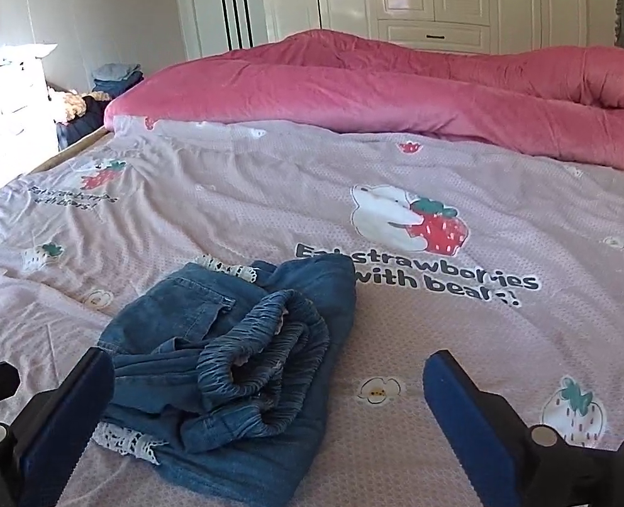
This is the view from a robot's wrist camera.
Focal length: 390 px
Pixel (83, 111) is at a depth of 160.4 cm.
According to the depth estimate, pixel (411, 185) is 52.3 cm from the camera.
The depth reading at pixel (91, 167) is 70.9 cm.
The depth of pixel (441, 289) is 35.8 cm.
